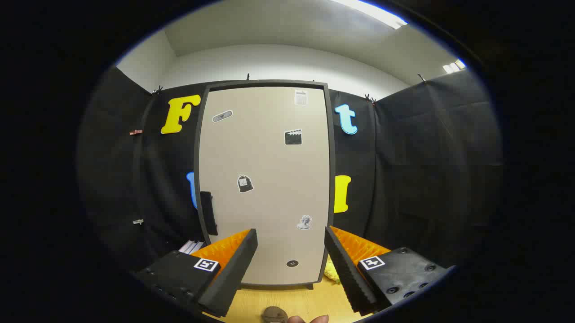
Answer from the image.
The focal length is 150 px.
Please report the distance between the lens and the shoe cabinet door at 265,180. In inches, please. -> It's about 15 in away.
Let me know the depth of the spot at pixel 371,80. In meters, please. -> 1.24 m or so.
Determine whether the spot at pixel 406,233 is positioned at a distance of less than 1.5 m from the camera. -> Yes.
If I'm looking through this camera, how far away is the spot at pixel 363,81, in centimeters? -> Roughly 121 cm.
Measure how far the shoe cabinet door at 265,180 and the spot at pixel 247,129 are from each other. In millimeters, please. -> approx 163 mm
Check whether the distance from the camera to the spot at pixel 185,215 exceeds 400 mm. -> Yes.
